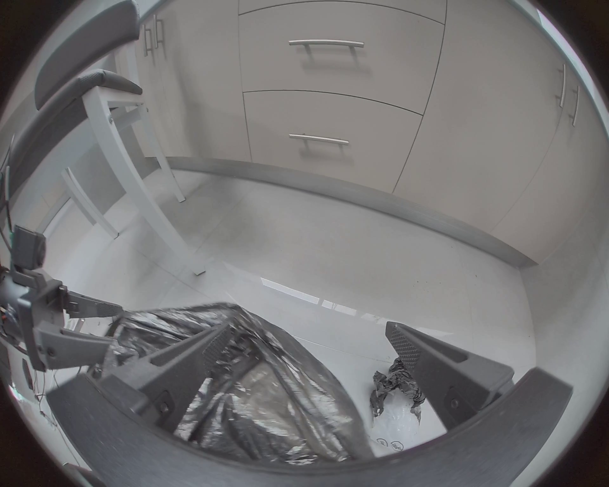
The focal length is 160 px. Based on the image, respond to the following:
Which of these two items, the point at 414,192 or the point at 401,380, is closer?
the point at 401,380

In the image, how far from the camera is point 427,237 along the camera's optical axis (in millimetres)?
483

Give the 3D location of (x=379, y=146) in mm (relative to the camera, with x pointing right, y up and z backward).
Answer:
(181, 238, -341)

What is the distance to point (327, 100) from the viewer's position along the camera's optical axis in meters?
0.299

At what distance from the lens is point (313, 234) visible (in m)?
0.469

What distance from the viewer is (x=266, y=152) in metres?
0.460

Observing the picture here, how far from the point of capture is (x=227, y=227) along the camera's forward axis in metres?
0.474

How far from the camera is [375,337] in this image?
0.300 m

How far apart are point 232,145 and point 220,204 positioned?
8.21 inches

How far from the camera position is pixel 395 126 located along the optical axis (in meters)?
0.291

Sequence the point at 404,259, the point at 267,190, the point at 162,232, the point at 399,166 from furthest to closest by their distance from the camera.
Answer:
the point at 267,190 > the point at 404,259 > the point at 399,166 > the point at 162,232

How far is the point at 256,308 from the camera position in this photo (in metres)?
0.333

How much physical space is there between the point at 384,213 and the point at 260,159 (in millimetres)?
458

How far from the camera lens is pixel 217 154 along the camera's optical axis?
1.703 feet

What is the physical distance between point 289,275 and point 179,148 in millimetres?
722

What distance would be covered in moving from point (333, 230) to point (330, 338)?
0.961 feet

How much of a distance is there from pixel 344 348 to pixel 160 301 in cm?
44.9

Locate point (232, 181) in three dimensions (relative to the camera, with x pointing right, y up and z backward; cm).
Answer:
(-30.3, 26.5, -63.5)

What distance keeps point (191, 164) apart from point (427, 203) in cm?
100.2

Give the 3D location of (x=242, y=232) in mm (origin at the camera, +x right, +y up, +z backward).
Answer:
(-181, 34, -464)

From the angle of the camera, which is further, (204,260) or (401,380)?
(204,260)

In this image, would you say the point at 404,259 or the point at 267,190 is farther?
the point at 267,190

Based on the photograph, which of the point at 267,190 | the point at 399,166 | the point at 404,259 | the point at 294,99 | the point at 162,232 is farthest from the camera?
the point at 267,190
